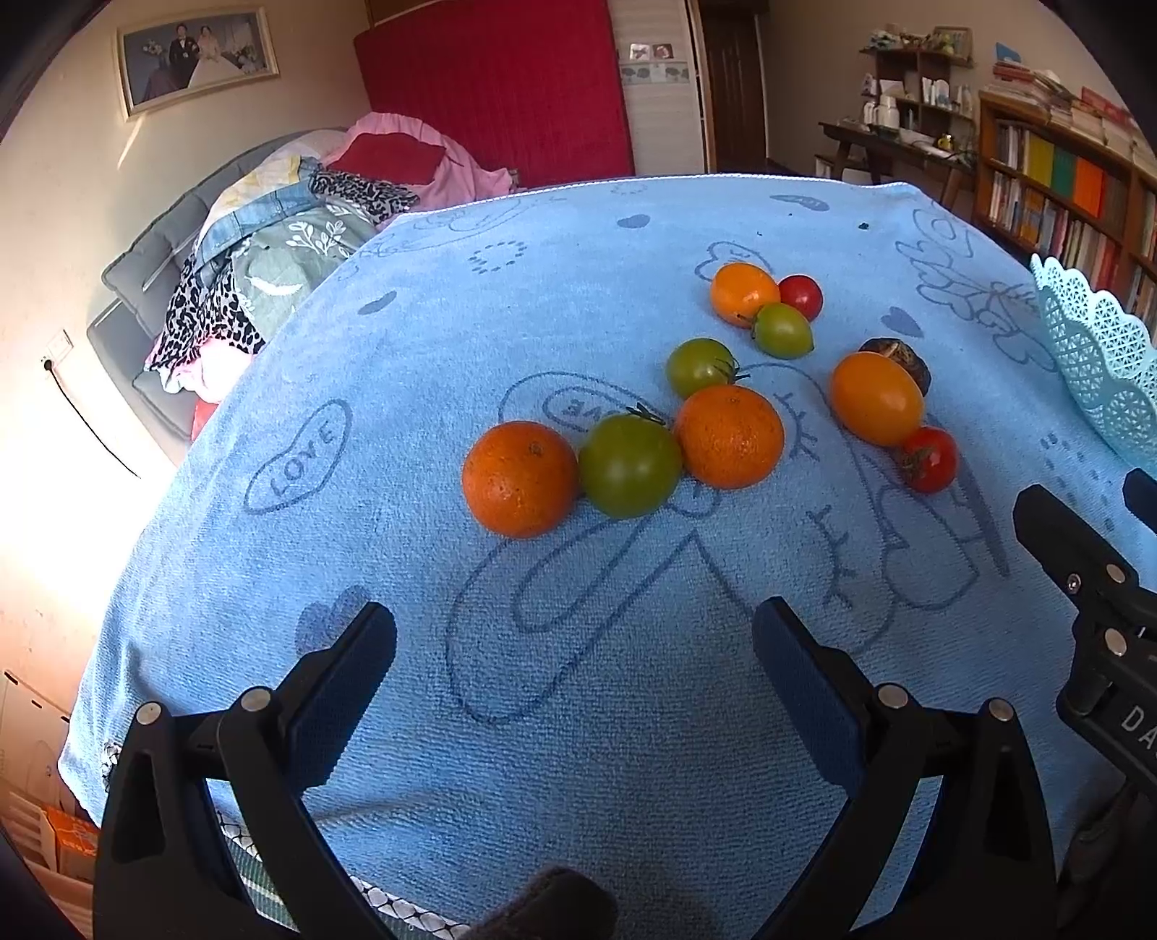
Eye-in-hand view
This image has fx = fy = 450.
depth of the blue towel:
11 cm
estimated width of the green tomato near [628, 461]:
3 cm
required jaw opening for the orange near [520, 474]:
4 cm
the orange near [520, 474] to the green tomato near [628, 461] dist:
3 cm
